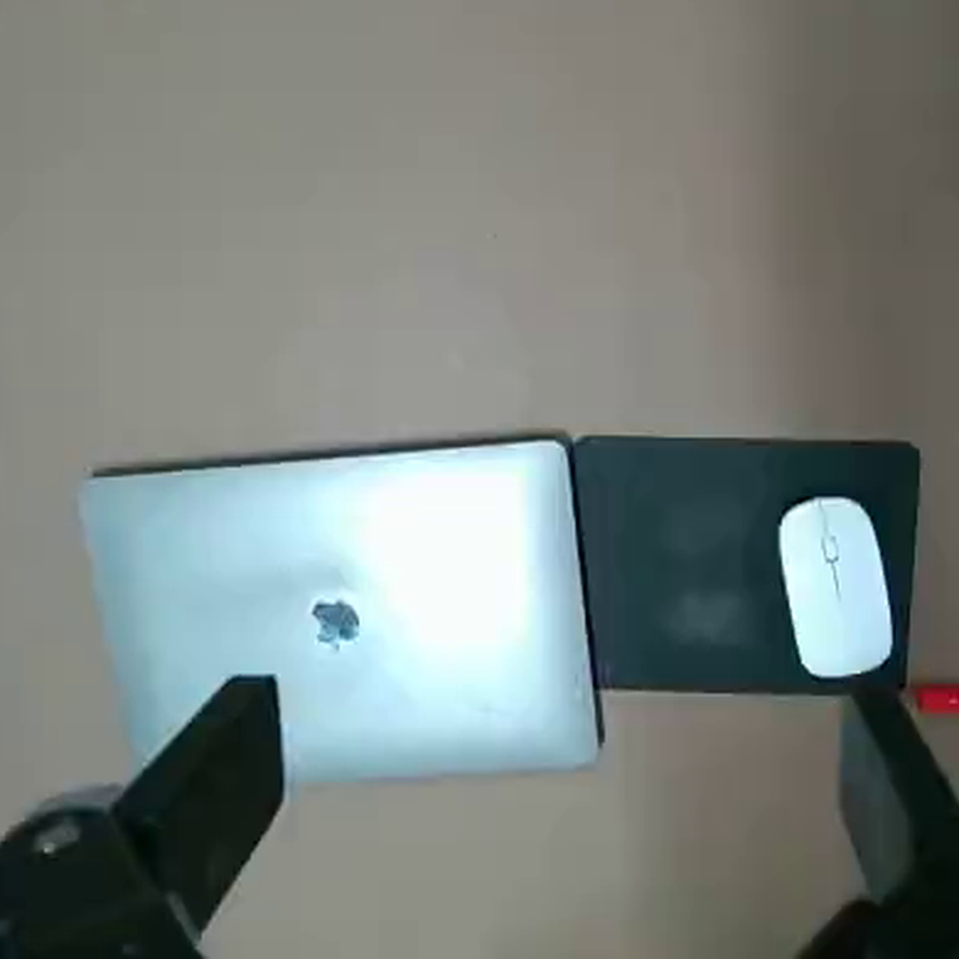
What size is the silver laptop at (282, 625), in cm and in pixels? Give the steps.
Real size ≈ 30.3 cm
Edges: (109, 640), (580, 602)
Size in pixels = √((580 - 109)² + (640 - 602)²) = 473 px
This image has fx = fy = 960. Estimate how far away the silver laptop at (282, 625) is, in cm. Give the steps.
Depth = focal length · real size / size in pixels = 960 · 30.3 / 473 = 61.5 cm
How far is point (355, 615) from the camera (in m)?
0.594
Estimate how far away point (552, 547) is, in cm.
58.2
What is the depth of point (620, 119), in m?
0.547
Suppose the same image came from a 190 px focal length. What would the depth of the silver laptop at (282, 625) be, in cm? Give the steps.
Depth = focal length · real size / size in pixels = 190 · 30.3 / 473 = 12.2 cm
